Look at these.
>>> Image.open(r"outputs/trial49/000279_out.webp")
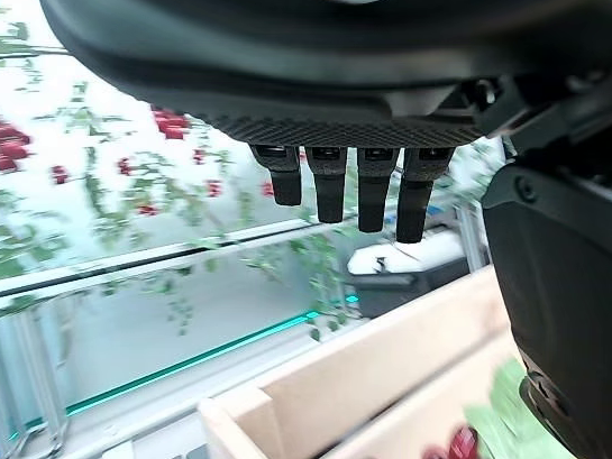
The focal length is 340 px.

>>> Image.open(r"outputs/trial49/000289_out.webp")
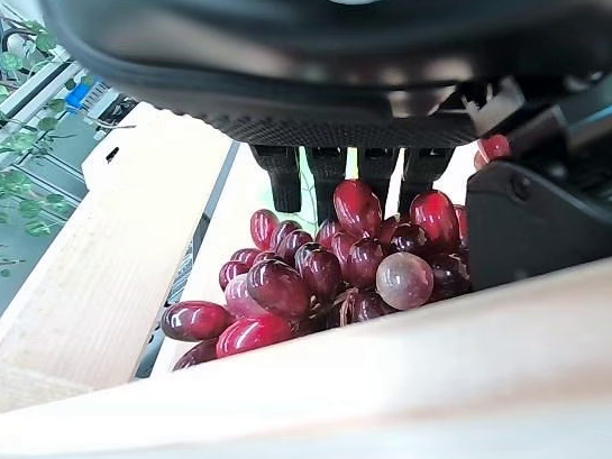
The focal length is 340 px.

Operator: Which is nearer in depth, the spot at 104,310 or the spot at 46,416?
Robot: spot at 46,416
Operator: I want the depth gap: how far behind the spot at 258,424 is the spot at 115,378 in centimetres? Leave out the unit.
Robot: 11.4
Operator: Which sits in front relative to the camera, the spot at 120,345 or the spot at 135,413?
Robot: spot at 135,413
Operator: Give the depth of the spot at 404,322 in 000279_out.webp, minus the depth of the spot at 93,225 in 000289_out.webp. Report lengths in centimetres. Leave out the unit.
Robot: 6.4
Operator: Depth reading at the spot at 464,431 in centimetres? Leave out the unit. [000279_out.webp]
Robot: 21.9
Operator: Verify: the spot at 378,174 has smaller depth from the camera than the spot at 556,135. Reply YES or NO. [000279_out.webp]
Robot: NO
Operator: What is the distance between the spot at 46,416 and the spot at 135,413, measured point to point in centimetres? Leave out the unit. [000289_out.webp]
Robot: 3.8
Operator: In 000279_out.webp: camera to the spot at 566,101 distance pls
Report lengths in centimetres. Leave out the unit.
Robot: 5.0
